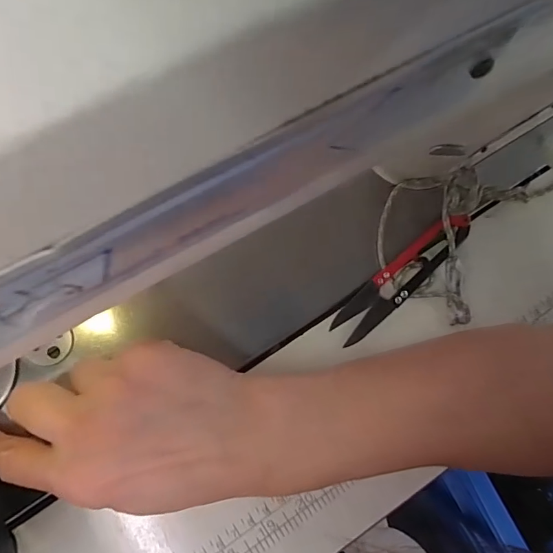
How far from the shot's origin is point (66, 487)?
0.189 meters

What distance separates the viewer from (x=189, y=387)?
0.662 feet

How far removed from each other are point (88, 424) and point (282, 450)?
0.086 m

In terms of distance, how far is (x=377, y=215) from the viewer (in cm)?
27.1

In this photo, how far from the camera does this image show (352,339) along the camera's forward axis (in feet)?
0.846

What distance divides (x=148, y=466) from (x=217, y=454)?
0.030 meters

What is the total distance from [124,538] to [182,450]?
0.089 m

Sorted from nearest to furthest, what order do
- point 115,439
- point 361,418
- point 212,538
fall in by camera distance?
point 115,439
point 361,418
point 212,538

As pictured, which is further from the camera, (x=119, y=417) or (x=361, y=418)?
(x=361, y=418)

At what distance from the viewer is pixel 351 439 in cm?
21.2

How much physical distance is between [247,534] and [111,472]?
9.9 cm

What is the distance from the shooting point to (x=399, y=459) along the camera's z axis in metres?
0.215

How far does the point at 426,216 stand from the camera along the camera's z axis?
303 mm

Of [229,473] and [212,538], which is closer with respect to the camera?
[229,473]

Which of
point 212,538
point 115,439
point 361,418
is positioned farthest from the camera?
point 212,538

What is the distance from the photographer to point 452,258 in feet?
0.869

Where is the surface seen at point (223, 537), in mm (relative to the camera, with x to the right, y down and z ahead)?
(-30, 146, 243)

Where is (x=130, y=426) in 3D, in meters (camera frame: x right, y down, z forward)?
(-0.064, 0.066, 0.191)

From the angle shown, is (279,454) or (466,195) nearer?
(279,454)

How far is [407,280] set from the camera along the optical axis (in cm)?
26.5

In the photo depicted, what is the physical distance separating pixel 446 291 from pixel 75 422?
0.213 metres

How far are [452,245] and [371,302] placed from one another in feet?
0.198

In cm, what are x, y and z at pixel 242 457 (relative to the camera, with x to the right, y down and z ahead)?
(-1.5, 8.2, 19.8)
